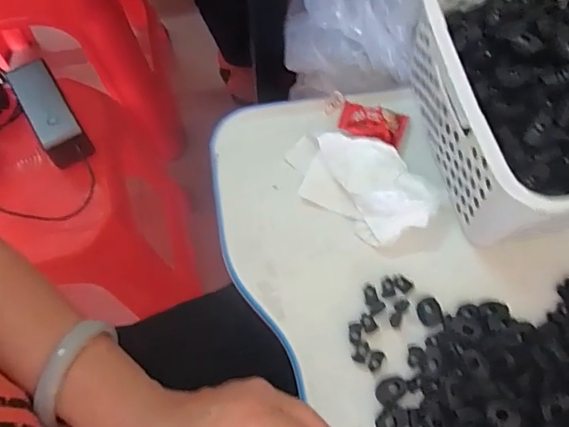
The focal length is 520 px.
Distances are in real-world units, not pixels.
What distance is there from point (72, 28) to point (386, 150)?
646 millimetres

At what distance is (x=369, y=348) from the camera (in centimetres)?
36.8

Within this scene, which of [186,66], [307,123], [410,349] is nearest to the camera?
[410,349]

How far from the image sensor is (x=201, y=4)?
2.884 feet

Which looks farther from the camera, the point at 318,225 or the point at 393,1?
the point at 393,1

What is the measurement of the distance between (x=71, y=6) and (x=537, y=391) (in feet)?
2.682

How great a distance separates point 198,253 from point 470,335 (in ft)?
2.105

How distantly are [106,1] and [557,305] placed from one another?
0.776 meters

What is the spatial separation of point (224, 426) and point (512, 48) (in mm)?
318

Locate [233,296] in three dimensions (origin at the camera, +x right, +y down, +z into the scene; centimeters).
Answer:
(-5.1, 8.3, 52.0)

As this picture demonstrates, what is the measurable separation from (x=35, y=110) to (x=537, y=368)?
1.871ft

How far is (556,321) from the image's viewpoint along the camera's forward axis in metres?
0.376

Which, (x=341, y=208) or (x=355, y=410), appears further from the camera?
(x=341, y=208)

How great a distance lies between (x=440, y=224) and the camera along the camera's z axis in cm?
40.9

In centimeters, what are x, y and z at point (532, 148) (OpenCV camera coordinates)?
(16.3, -4.3, 34.3)

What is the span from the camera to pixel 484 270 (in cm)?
39.4

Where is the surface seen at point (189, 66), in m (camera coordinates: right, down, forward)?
(-0.249, -0.382, 1.360)

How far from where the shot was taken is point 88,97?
0.703 meters

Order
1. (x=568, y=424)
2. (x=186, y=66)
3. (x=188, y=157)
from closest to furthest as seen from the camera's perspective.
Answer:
(x=568, y=424), (x=188, y=157), (x=186, y=66)

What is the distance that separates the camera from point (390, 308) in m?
0.379

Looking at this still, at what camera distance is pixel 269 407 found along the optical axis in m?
0.274

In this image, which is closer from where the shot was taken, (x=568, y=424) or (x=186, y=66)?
(x=568, y=424)

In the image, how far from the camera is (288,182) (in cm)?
42.5
